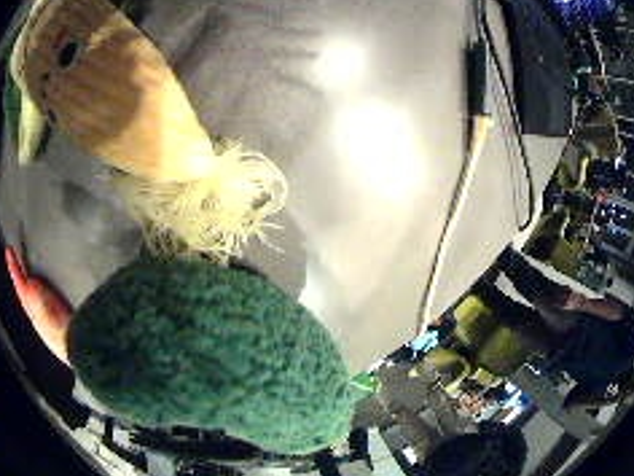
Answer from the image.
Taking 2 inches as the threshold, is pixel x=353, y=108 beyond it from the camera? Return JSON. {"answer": true}
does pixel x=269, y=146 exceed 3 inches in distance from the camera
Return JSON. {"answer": true}
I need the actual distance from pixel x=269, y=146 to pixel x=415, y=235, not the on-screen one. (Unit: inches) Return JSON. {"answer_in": 5.0}
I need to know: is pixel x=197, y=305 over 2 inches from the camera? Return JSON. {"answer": true}
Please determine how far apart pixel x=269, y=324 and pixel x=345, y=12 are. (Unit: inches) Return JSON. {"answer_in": 6.4}
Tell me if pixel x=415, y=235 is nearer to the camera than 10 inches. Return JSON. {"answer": true}
